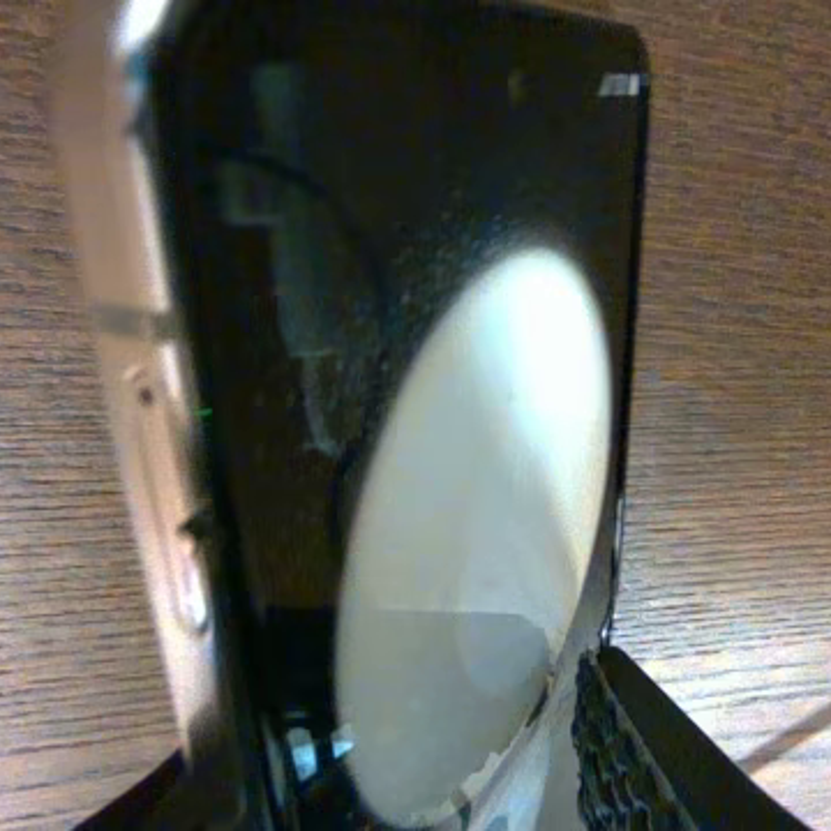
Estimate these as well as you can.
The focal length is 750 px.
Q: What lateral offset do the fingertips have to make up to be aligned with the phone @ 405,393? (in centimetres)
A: 0.7 cm to the left
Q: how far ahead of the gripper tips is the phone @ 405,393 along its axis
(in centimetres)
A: around 1.0 cm
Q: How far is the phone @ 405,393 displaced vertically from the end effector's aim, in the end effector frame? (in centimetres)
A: 3.6 cm up
